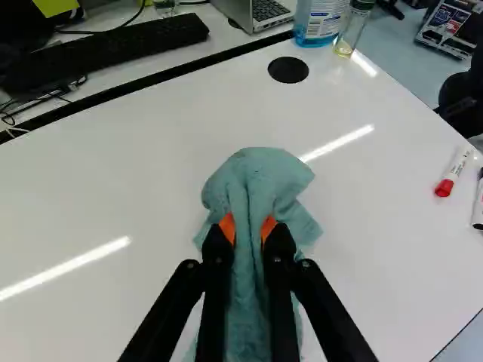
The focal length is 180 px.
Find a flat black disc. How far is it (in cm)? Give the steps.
Position in the image: (289, 69)
Endpoints: (267, 70), (309, 70)
Size in pixels = 309 - 267 = 42 px
Physical size ~ 9.2 cm
Depth = focal length * physical size / size in pixels = 180 * 9.2 / 42 = 39.4 cm
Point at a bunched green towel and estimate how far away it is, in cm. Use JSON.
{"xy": [261, 182], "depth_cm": 14.7}
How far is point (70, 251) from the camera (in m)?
0.244
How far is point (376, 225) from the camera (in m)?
0.261
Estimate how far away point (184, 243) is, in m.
0.250
